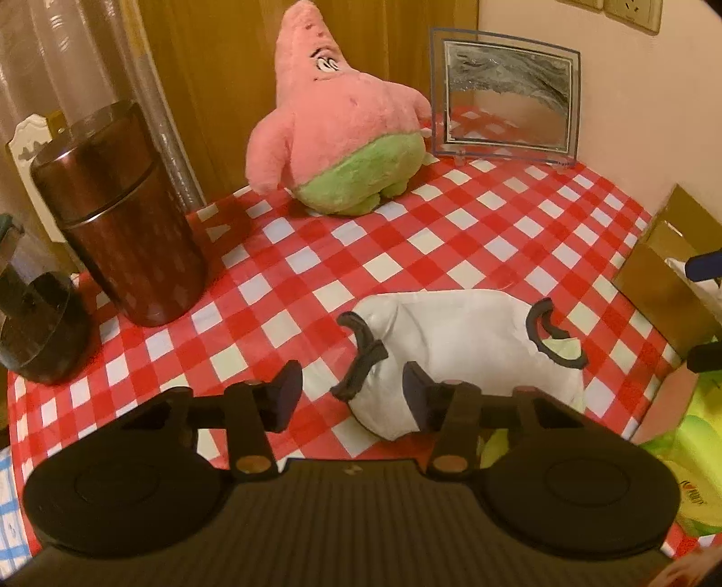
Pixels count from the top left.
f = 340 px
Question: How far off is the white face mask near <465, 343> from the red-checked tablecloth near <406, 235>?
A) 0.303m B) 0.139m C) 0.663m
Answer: B)

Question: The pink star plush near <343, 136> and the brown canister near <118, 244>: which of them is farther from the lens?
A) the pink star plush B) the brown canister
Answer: A)

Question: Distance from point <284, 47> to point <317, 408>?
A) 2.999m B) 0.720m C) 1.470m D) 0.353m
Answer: D)

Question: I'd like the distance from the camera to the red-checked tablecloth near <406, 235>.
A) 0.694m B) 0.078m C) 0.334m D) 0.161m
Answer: C)

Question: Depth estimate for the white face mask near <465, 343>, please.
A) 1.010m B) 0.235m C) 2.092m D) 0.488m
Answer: B)

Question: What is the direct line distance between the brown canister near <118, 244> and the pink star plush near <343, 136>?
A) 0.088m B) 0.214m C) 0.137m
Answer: B)

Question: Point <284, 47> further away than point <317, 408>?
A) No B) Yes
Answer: B)

